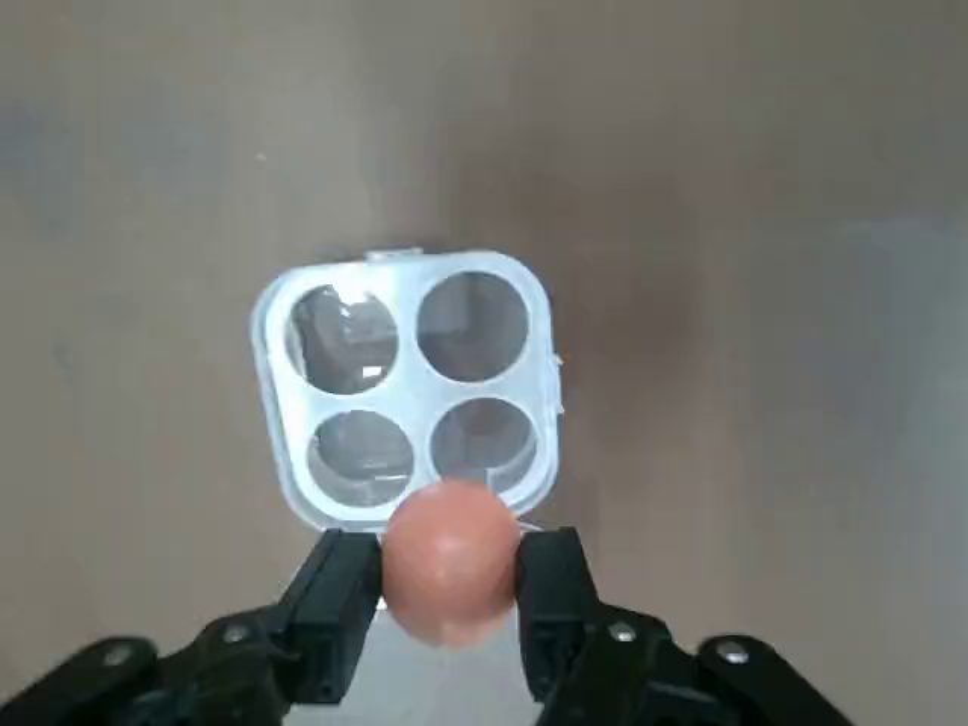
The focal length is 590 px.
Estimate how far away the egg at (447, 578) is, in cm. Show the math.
Physical span ~ 3.6 cm
Endpoints: (441, 645), (457, 480)
Apparent span = sqrt((457 - 441)**2 + (645 - 480)**2) = 166 px
Depth = focal length * physical span / apparent span = 590 * 3.6 / 166 = 12.8 cm
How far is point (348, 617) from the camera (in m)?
0.104
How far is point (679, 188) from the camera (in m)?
0.227
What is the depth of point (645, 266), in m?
0.234
